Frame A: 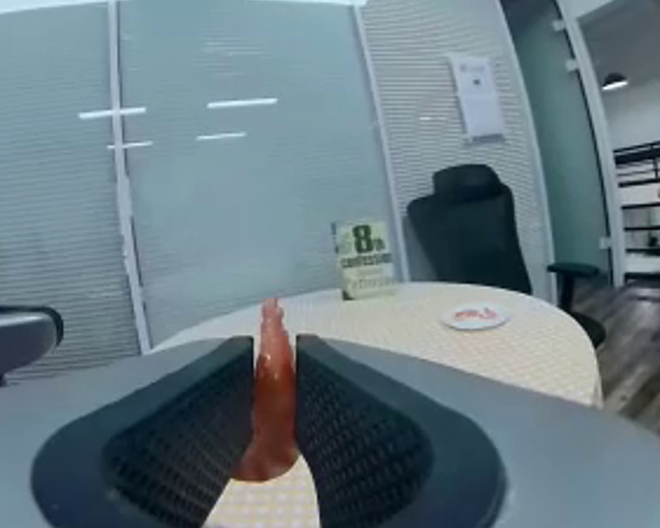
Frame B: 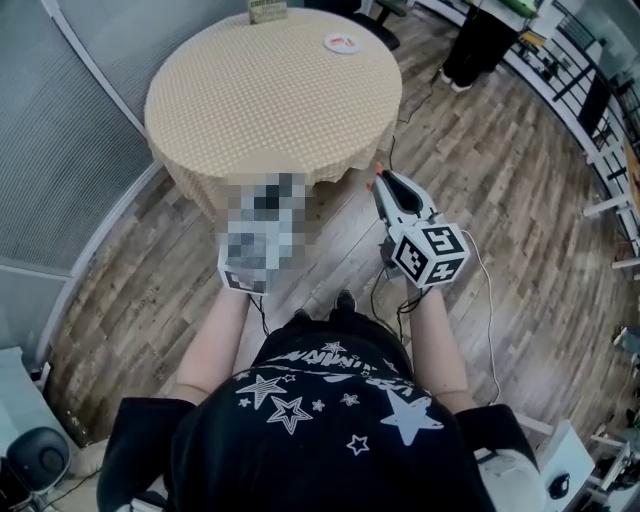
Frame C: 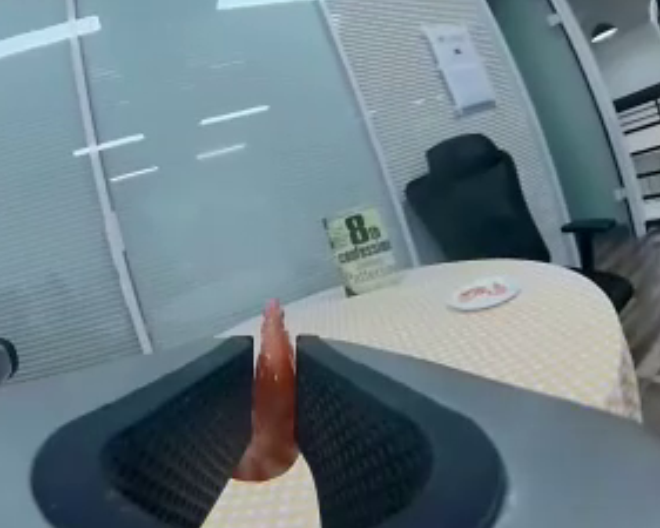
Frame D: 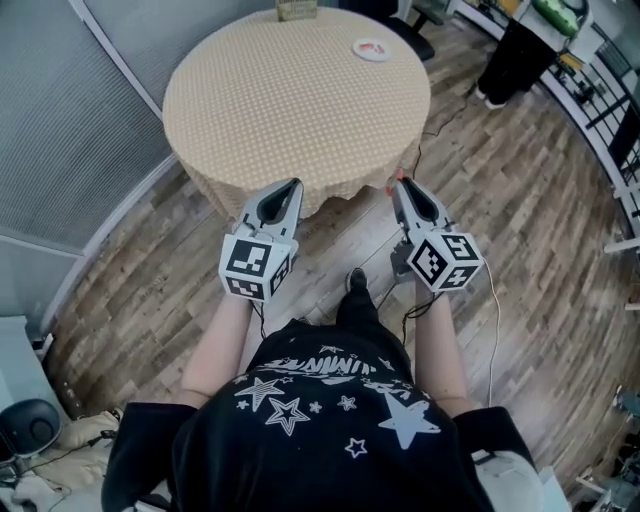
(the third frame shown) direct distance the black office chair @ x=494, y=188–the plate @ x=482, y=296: 89cm
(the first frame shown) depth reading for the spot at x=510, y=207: 158cm
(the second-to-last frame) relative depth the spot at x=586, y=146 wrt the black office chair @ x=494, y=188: 73cm
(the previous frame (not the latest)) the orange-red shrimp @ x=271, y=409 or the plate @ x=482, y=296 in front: The orange-red shrimp
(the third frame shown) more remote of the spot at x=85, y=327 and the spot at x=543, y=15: The spot at x=543, y=15
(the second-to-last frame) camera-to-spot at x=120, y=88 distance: 105cm
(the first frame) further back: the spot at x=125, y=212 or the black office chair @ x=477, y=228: The black office chair @ x=477, y=228
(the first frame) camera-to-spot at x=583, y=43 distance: 218cm
